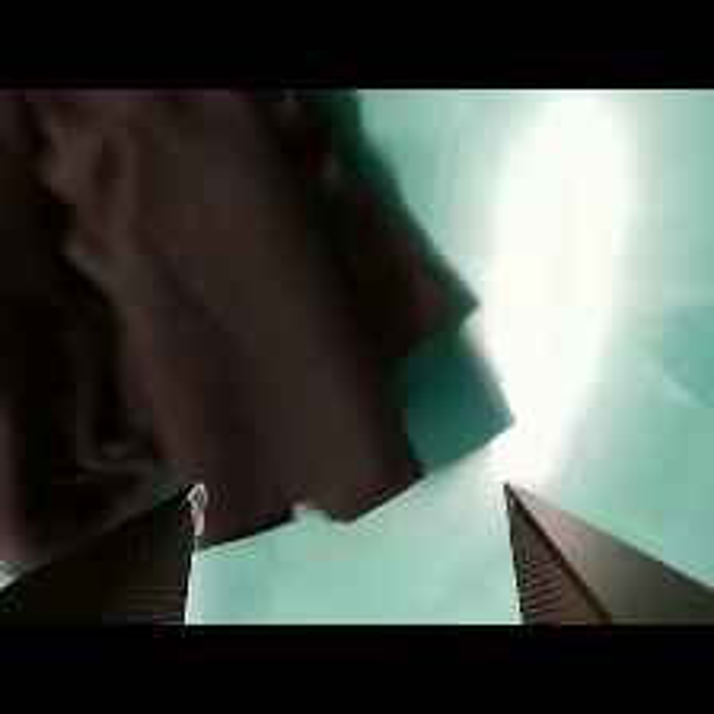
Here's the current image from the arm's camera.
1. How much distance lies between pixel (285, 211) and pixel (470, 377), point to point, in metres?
0.096m
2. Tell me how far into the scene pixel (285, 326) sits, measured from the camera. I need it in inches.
11.3in
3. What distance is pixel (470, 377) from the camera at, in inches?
11.2in
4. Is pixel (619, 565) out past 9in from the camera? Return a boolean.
false
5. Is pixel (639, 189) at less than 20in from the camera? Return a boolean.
true
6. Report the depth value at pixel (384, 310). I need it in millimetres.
285mm
